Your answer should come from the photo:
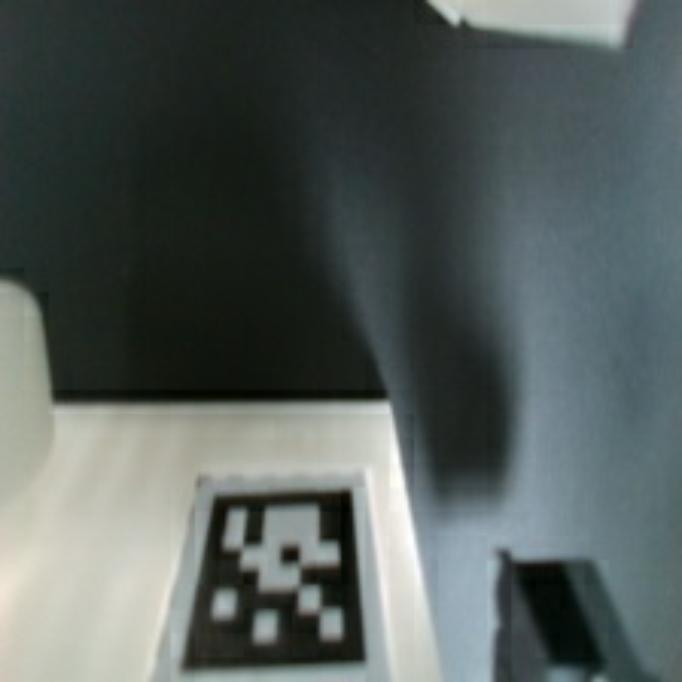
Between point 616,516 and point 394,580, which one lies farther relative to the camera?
point 616,516

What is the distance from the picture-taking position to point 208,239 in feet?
0.255

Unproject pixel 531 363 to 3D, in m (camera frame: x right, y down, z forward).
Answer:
(0.033, 0.003, 0.085)

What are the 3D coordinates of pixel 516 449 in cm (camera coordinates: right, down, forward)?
(3.1, 1.2, 8.9)

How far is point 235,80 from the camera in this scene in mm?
73

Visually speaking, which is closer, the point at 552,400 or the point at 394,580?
the point at 394,580

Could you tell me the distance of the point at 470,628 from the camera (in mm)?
96

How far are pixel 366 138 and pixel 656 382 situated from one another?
5.9 cm

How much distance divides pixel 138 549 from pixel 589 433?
3.02 inches

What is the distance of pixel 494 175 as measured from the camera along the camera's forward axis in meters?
0.078

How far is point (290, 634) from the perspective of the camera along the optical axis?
0.055m

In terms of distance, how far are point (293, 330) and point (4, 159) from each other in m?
0.046

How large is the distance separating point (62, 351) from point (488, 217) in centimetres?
7.2

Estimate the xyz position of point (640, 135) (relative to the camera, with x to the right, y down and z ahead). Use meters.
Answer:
(0.048, -0.018, 0.079)

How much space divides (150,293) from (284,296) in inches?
0.85

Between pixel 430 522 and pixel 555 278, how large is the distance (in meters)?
0.033

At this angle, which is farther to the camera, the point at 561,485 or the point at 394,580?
the point at 561,485

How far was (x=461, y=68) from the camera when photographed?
0.245ft

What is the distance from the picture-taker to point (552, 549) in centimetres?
9.4

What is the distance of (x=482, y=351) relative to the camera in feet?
0.277

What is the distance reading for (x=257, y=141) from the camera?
7.5 cm
